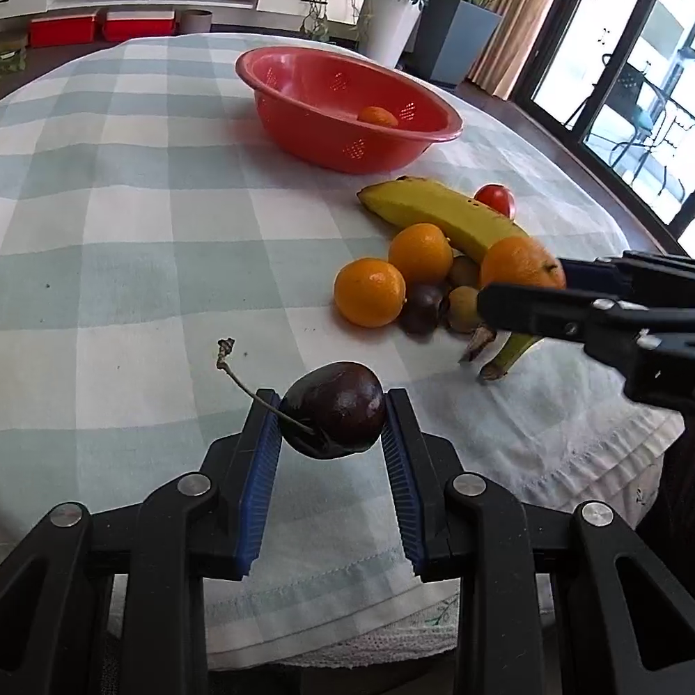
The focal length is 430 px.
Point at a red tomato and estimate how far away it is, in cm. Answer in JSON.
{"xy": [500, 198], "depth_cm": 27.8}
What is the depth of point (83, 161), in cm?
27.1
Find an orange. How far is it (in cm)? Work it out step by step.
Pixel: (368, 292)
Endpoints: (333, 287), (404, 298)
Size in pixels = sqrt((404 - 333)**2 + (298 - 287)**2) = 72 px
Real size ~ 3.8 cm
Distance from the camera = focal length * real size / size in pixels = 430 * 3.8 / 72 = 22.7 cm
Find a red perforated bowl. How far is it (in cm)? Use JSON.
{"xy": [314, 131], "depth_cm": 29.0}
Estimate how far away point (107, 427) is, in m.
0.161
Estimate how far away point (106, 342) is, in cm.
18.7
